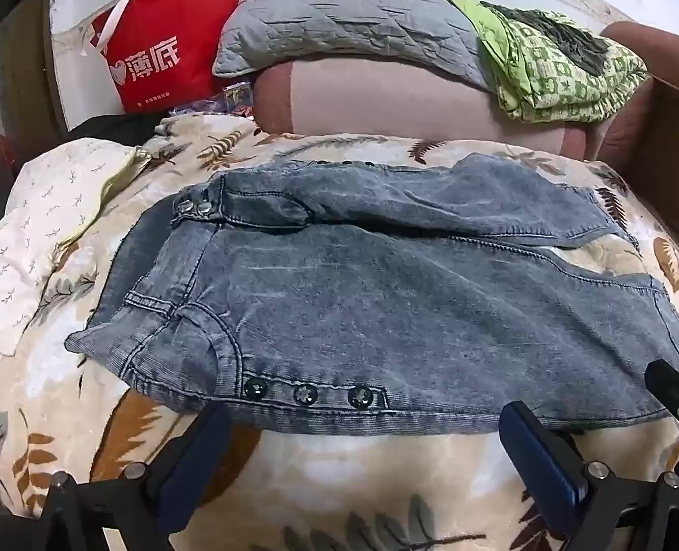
**the point at (340, 281) further from lens than the point at (507, 87)
(yes/no)**
No

**Compare the depth of the point at (290, 492) and the point at (523, 308). Which is farther?**
The point at (523, 308)

**Next, the distance between the point at (507, 87) and the point at (290, 492).**
~728 mm

